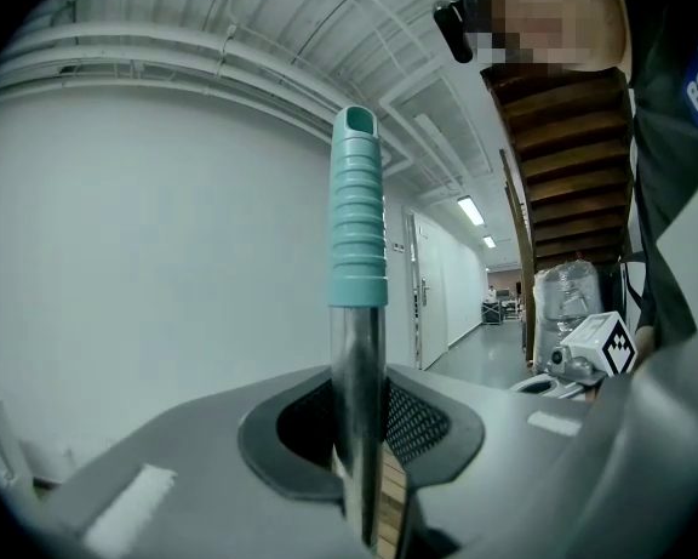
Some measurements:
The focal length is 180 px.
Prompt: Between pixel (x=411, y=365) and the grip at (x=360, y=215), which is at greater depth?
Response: Pixel (x=411, y=365)

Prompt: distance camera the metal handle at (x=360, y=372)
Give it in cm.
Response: 6.7cm

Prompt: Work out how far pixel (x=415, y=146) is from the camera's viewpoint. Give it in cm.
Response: 142.7cm

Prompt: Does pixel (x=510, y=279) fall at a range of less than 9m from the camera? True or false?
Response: True

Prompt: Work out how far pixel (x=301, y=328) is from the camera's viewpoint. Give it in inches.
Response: 43.8in

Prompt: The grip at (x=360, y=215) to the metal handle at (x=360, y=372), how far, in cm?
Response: 6.2cm

